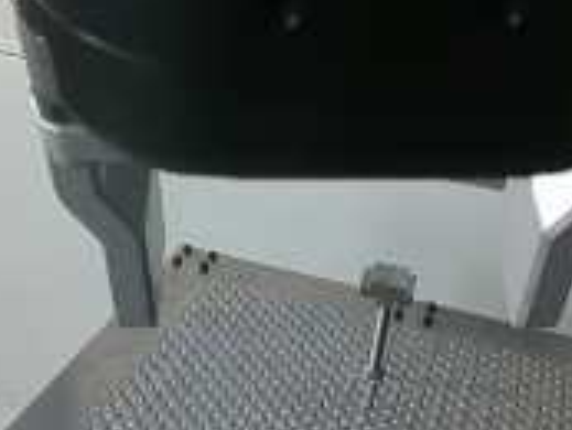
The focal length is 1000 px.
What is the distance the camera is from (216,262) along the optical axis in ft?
3.53

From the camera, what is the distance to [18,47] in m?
1.62

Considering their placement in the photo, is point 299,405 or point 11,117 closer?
point 299,405

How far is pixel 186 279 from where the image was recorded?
1033mm

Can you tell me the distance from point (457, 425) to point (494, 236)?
67.7 centimetres

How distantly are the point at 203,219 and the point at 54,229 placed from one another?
28.6 centimetres

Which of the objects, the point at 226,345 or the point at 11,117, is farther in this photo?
the point at 11,117

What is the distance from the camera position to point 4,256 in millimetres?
1782

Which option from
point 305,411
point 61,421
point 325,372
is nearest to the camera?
point 61,421

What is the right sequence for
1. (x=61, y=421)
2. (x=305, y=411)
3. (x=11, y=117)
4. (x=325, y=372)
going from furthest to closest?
(x=11, y=117), (x=325, y=372), (x=305, y=411), (x=61, y=421)

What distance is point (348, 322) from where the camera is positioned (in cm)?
99.2

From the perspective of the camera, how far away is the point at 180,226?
1.64m

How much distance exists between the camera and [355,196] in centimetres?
152.6

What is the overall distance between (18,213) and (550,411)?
111.2 cm

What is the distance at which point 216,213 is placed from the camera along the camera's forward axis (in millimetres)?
1612

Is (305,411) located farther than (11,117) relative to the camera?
No

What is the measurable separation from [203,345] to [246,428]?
0.421 feet

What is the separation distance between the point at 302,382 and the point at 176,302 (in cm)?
17.2

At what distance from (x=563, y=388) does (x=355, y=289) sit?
23.8 cm

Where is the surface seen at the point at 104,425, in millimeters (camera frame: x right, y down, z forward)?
(-146, 169, 797)

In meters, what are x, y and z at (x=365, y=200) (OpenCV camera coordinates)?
(0.120, -0.022, 1.526)

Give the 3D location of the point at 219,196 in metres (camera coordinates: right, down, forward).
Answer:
(-0.105, -0.029, 1.595)

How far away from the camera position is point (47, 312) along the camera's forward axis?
1802mm
